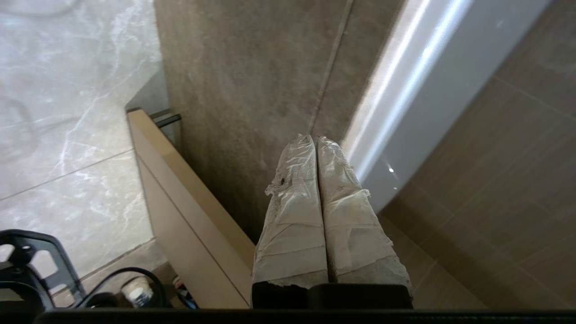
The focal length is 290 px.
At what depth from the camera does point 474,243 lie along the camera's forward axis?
1.35 m

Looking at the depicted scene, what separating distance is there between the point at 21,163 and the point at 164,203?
1.175 ft

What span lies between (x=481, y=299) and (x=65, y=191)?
6.077ft

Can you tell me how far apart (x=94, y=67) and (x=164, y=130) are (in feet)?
0.80

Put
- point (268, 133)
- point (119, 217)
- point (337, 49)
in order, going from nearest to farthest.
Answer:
point (337, 49), point (268, 133), point (119, 217)

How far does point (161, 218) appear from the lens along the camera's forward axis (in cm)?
102.8

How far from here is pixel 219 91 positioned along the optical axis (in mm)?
628

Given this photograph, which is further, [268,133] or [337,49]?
[268,133]

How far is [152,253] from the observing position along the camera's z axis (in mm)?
1347

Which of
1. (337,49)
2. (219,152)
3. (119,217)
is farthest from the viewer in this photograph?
(119,217)

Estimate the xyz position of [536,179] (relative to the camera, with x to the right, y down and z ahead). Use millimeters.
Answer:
(922, 65, 1068)

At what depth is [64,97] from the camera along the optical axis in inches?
27.01

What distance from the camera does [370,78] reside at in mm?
351

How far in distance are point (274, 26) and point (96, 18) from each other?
464 mm

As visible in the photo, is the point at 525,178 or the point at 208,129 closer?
the point at 208,129

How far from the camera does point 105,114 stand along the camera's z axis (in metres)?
0.78

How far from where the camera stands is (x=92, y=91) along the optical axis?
719 mm

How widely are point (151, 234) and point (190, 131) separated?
648mm

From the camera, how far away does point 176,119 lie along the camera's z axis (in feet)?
2.84

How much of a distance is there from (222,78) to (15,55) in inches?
16.34

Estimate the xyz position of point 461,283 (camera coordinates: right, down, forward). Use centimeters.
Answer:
(90.3, 63.1, 149.9)

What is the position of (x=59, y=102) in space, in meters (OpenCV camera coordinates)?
(-0.546, -0.143, 0.683)

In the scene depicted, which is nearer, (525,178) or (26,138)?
(26,138)
